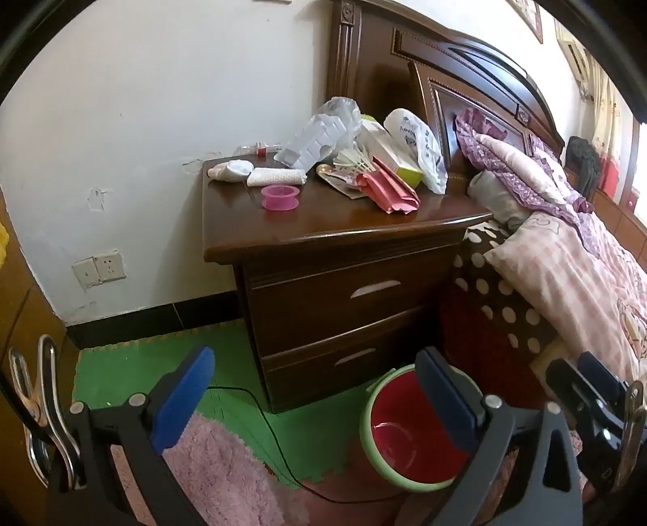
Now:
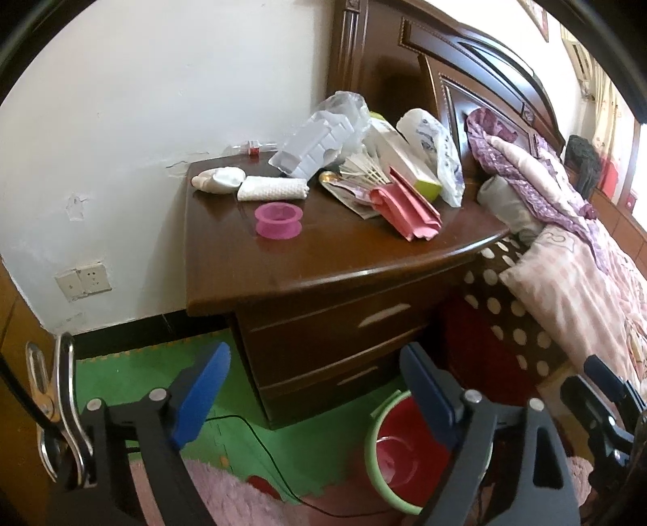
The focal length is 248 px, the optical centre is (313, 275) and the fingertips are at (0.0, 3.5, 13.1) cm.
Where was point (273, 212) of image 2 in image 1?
[276, 190]
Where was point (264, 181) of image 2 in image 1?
[269, 171]
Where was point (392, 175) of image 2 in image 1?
[374, 162]
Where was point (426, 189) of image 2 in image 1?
[408, 176]
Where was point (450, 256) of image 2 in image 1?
[427, 227]
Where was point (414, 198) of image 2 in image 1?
[393, 180]
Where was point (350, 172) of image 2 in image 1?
[342, 164]
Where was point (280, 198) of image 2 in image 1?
[282, 182]
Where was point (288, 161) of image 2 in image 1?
[290, 156]
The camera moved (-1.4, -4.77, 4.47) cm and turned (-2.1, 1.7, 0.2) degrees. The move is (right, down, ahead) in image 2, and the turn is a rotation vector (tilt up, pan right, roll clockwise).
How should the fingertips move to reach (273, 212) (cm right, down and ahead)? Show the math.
Match in image 1: (276, 190)
Lens distortion: small
Without the rotation = (276, 190) rotated by (2.1, -1.7, -0.2) degrees = (268, 179)
Parallax in y = 179 - 212 = -33 px
Pixels from centre = 179 - 275 = -96 px
Depth = (focal length * move down - pixels from centre * move ahead) / parallax = (248 * (-4.77) - (-96) * 4.47) / (-33) = (-1182.96 - (-429.12)) / (-33) = -753.84 / (-33) = 22.8 cm
Right of the camera ~ -3.7 cm
Down from the camera ~ -6.0 cm
From the fingertips = (right, down, depth) - fingertips = (-3.7, -6.0, 22.8) - (0.0, 3.5, 13.1) = (-3.7, -9.5, 9.7) cm
Between the fingers? no
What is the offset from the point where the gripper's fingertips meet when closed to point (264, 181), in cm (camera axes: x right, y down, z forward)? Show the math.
Match in image 1: (269, 171)
Lens distortion: too large to triangulate
Depth ~ 27.8 cm
Right of the camera ~ -5.8 cm
Down from the camera ~ -11.2 cm
From the fingertips = (right, down, depth) - fingertips = (-5.8, -11.2, 27.8) - (0.0, 3.5, 13.1) = (-5.8, -14.7, 14.7) cm
Between the fingers? no
